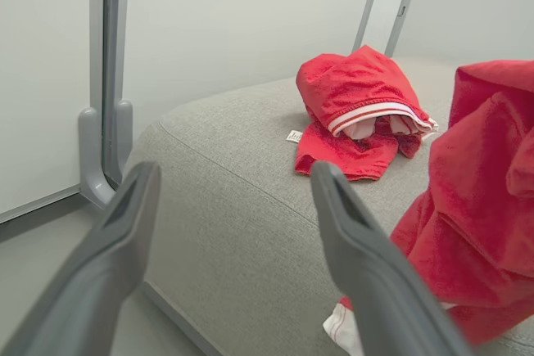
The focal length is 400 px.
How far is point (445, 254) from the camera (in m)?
0.231
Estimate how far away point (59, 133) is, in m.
0.729
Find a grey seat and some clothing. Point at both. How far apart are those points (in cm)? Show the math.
Grey seat: pixel (239, 282), depth ≈ 43.0 cm
Clothing: pixel (370, 123), depth ≈ 45.2 cm
Gap across the image ≈ 22.8 cm
Depth gap = 45.2 - 43.0 = 2.2 cm
Straight-line distance = √(gap across the image² + depth gap²) = √(22.8² + 2.2²) = 22.9 cm
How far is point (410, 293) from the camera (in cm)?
6.2
